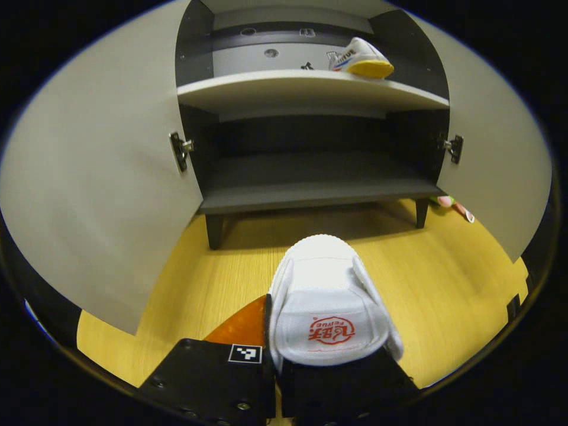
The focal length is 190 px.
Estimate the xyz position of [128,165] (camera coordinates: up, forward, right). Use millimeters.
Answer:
(48, 118, -136)

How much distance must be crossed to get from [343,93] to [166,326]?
519mm

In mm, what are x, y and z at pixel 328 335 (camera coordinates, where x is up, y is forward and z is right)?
(-82, 88, 26)

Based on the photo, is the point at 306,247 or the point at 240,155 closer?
the point at 306,247

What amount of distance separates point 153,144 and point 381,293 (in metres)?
0.363

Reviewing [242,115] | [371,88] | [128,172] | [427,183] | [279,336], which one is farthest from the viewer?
[242,115]

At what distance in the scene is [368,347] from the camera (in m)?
0.073

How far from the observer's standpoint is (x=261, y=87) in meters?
0.209

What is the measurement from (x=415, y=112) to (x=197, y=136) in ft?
1.458

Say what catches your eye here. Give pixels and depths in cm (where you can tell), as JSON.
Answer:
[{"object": "grey shoe cabinet", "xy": [315, 89], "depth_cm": 23.2}, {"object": "wooden floor", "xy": [439, 284]}, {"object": "yellow sole", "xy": [371, 68]}]

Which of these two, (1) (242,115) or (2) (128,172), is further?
(1) (242,115)

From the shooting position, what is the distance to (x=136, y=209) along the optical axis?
0.133 metres

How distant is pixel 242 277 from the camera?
0.294 meters

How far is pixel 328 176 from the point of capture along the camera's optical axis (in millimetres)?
317

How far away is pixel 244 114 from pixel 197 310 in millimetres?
482

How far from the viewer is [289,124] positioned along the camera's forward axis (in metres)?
0.433

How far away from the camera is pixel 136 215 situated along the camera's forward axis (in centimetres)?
13.3

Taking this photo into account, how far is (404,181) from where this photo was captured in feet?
0.952
